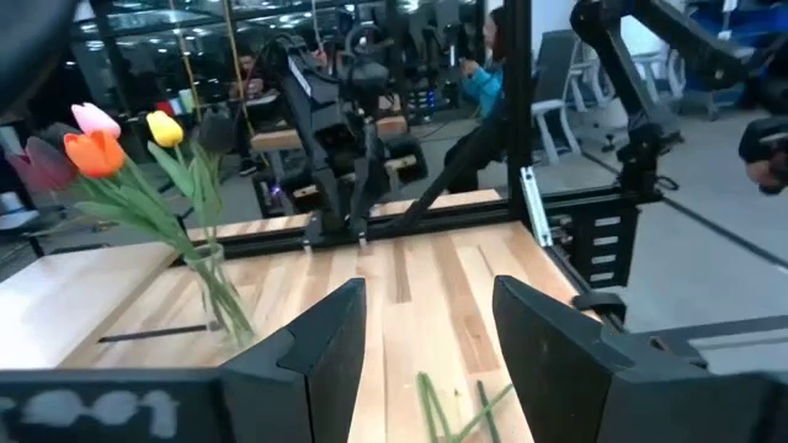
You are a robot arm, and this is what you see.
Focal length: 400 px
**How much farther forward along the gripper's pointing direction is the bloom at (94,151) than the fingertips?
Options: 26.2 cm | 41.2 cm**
26.2 cm

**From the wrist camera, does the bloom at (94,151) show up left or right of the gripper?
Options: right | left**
left

